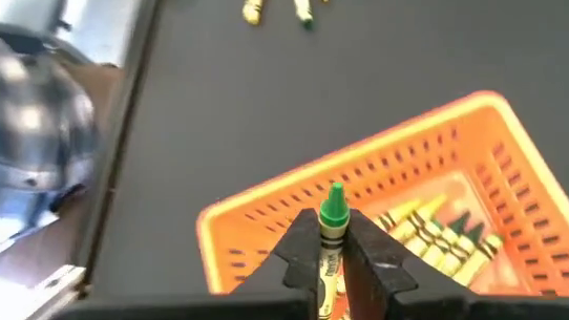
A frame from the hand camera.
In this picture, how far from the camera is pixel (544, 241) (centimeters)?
13.6 cm
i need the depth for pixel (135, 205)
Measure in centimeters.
27.6 cm
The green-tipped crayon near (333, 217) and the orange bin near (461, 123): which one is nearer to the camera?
the green-tipped crayon
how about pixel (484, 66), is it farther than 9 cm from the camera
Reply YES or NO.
YES
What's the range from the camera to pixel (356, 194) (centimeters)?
19.4 cm
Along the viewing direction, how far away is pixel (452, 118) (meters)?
0.146 m
